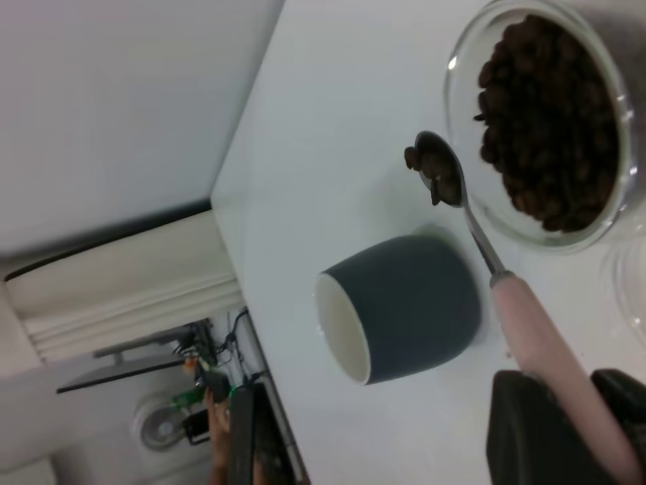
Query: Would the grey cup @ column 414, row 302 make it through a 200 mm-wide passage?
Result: Yes
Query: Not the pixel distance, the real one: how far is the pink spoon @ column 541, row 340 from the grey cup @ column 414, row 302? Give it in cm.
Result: 25.7
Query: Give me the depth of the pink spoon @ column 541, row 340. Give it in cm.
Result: 12.2
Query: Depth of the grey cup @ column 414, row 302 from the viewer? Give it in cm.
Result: 37.7
